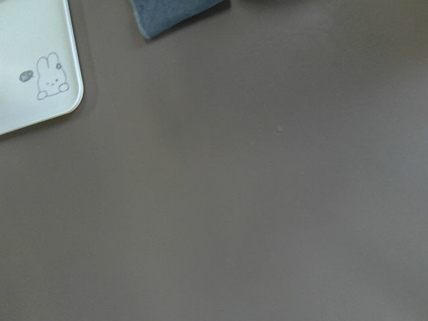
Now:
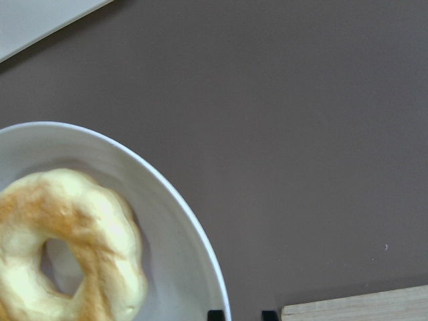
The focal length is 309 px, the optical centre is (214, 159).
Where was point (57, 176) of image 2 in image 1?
out of view
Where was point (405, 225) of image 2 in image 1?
out of view
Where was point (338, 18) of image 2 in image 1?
[196, 166]
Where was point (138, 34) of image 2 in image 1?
[61, 150]
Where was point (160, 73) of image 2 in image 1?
[74, 182]
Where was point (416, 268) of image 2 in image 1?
out of view
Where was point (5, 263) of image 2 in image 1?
out of view
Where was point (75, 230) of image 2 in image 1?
out of view
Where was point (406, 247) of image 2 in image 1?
out of view
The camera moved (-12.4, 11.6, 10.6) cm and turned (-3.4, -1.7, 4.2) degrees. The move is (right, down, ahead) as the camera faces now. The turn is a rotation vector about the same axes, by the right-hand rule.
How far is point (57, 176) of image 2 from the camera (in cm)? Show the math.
Match in image 1: out of view, so can't triangulate
Depth by eye ~ 20.3 cm
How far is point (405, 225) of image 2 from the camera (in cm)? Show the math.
Match in image 1: out of view, so can't triangulate
Depth by eye ~ 27.6 cm
